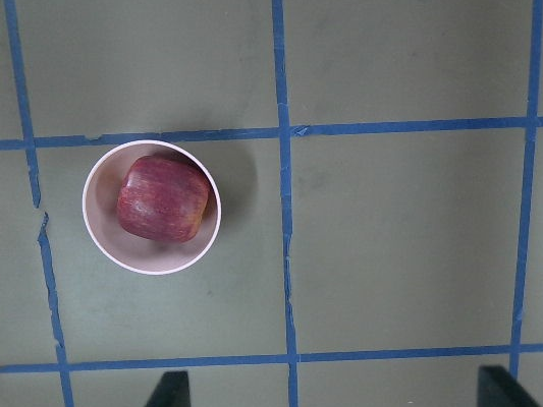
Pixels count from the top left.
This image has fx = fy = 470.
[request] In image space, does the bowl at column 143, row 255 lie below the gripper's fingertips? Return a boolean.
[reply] False
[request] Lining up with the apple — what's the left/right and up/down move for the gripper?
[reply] Left by 12.4 cm; up by 4.7 cm
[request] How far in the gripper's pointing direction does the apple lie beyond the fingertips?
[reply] ~24.3 cm
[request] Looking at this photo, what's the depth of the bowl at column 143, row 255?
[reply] ~43.3 cm
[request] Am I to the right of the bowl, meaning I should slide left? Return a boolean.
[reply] True
